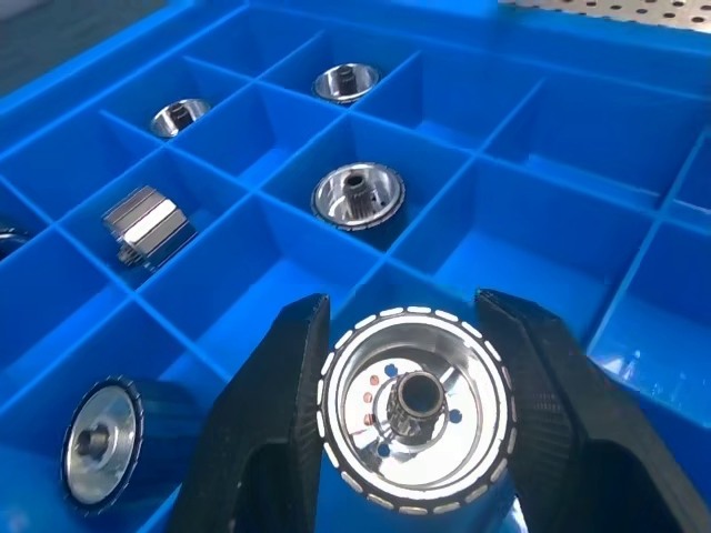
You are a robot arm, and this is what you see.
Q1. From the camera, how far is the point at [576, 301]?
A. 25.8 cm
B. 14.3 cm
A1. B

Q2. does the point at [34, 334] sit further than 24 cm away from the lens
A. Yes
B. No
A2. B

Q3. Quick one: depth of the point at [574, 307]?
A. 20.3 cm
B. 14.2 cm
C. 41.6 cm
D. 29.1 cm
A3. B

